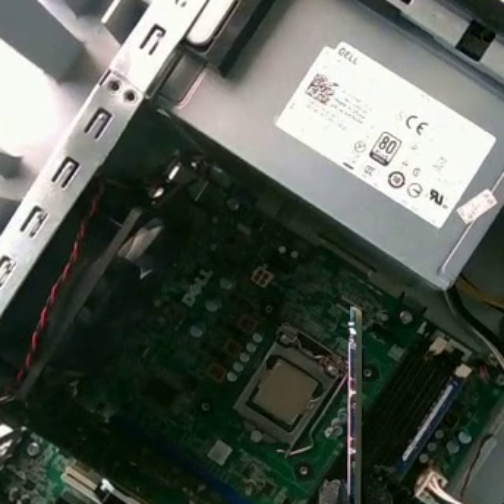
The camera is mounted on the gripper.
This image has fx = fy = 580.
To fit around the metal power box seen at x=347, y=107, the fingers should spread 3.1 in.
From one end to the other, the metal power box seen at x=347, y=107 is roughly 4.7 in.
The distance between the camera and the metal power box seen at x=347, y=107 comes out to 9.0 in.
